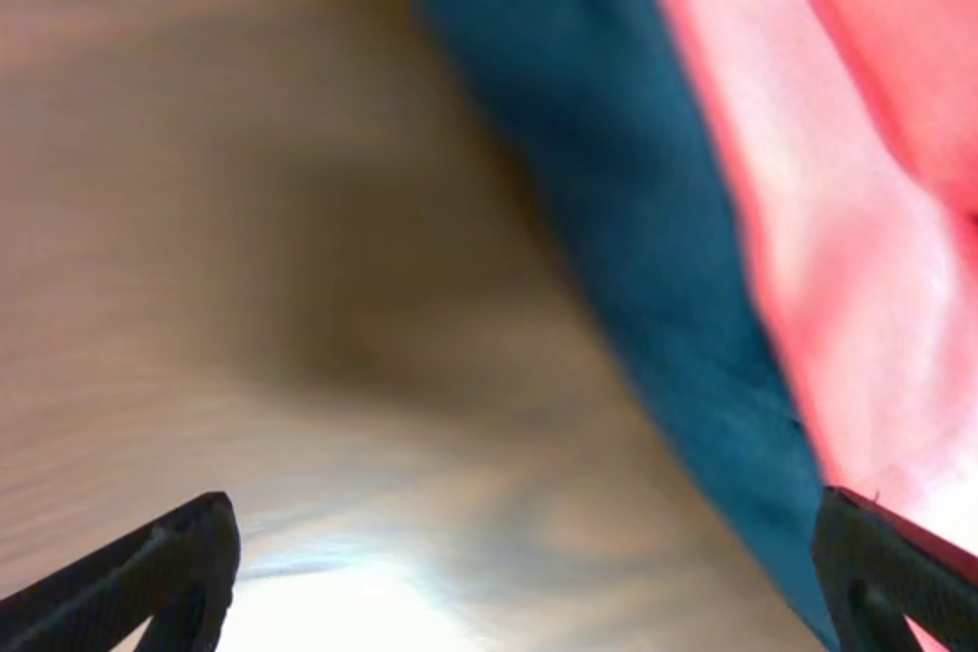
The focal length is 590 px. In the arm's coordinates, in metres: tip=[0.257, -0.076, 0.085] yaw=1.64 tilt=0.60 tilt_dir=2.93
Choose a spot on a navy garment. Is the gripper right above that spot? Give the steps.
Navy garment: at (567, 62)
Spot straight below the gripper: (466, 474)
Offset right in the image ~ 0.030 m
Offset up in the image ~ 0.133 m
Image right, in the arm's axes = (cos(yaw), sin(yaw)) = (cos(1.64), sin(1.64)) = (-0.069, 0.998)
Image up, in the arm's axes = (-sin(yaw), cos(yaw)) = (-0.998, -0.069)
Move = offset right * image right + offset up * image up = 0.030 * (-0.069, 0.998) + 0.133 * (-0.998, -0.069) = (-0.135, 0.021) m
Goal = tip + move = (0.257, -0.076) + (-0.135, 0.021) = (0.122, -0.055) m
Length of the move = sqrt((-0.135)**2 + 0.021**2) = 0.137 m
Lined up (within 0.02 m)? 0.137 >= 0.02, so no
